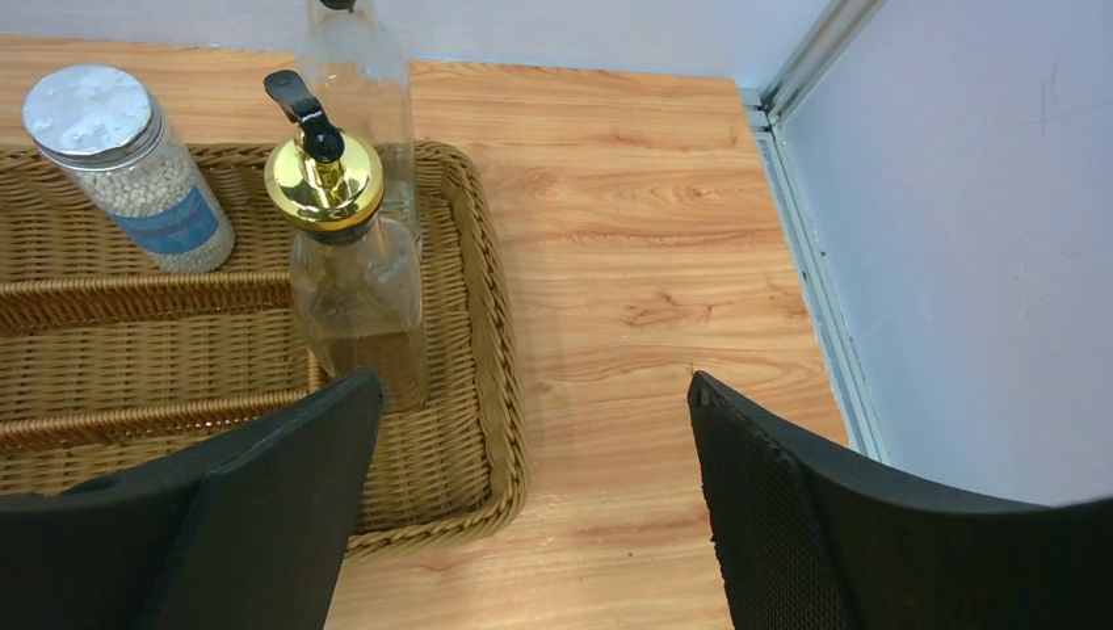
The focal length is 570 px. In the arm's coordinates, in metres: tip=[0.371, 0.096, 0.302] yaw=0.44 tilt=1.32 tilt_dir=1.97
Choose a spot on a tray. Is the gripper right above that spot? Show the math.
Tray: at (475, 433)
Where the gripper would land: (470, 508)
Error right in the picture ≈ 0.000 m
Error up in the picture ≈ 0.051 m
Picture right, in the arm's axes = (cos(yaw), sin(yaw)) = (cos(0.44), sin(0.44)) = (0.905, 0.426)
Picture up, in the arm's axes = (-sin(yaw), cos(yaw)) = (-0.426, 0.905)
Move = error right × picture right + error up × picture up = 0.000 × (0.905, 0.426) + 0.051 × (-0.426, 0.905) = (-0.022, 0.046) m
Goal = tip + move = (0.371, 0.096) + (-0.022, 0.046) = (0.349, 0.142) m
Distance to move = √((-0.022)² + 0.046²) = 0.051 m
Lined up (within 0.02 m)? 0.051 ≥ 0.02, so no
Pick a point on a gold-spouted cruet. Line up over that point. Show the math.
Gold-spouted cruet: at (344, 263)
Where the gripper would land: (470, 508)
Error right in the picture ≈ -0.061 m
Error up in the picture ≈ 0.055 m
Picture right, in the arm's axes = (cos(yaw), sin(yaw)) = (cos(0.44), sin(0.44)) = (0.905, 0.426)
Picture up, in the arm's axes = (-sin(yaw), cos(yaw)) = (-0.426, 0.905)
Move = error right × picture right + error up × picture up = -0.061 × (0.905, 0.426) + 0.055 × (-0.426, 0.905) = (-0.079, 0.024) m
Goal = tip + move = (0.371, 0.096) + (-0.079, 0.024) = (0.292, 0.120) m
Distance to move = √((-0.079)² + 0.024²) = 0.083 m
Lined up before moving (within 0.02 m)? 0.083 ≥ 0.02, so no
